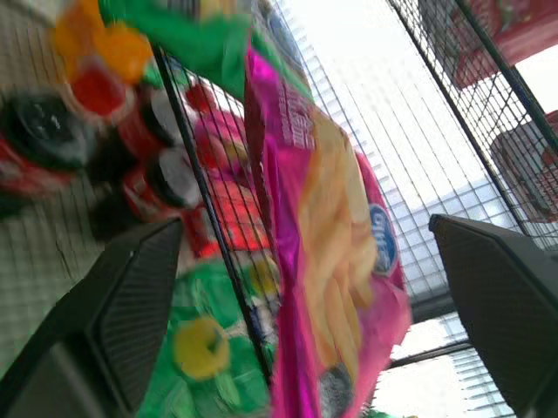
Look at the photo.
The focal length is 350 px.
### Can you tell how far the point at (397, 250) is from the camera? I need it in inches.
7.6

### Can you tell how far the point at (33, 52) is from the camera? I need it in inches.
13.9

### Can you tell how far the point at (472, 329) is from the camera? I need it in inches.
3.2

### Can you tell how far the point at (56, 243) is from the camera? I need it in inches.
11.5

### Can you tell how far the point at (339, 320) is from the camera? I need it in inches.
4.6

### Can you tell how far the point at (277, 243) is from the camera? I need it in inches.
4.0

